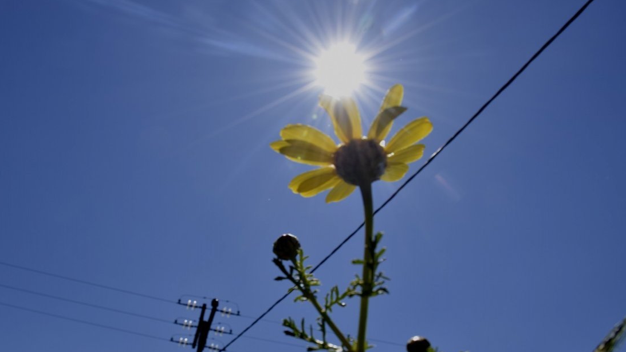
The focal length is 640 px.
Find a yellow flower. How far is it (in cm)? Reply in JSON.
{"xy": [353, 148], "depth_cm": 16.8}
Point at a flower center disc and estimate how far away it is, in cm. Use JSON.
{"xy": [360, 161], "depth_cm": 16.5}
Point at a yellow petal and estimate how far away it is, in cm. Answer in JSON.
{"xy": [303, 152], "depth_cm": 17.5}
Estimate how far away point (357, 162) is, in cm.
16.6
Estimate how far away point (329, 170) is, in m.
0.18
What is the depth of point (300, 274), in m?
0.17
